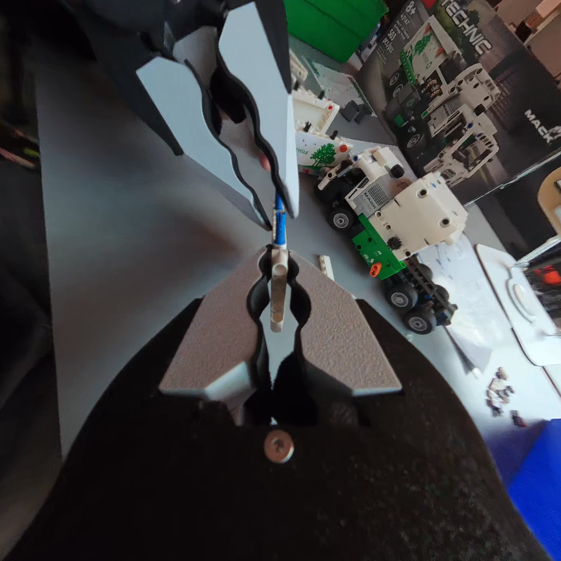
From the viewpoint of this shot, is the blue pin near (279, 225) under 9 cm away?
No.
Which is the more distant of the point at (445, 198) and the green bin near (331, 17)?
green bin near (331, 17)
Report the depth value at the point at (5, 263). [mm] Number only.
254
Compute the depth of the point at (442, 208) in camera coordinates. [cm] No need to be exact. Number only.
21
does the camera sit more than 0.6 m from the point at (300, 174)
No.
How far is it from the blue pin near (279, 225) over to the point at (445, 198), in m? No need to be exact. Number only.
0.19
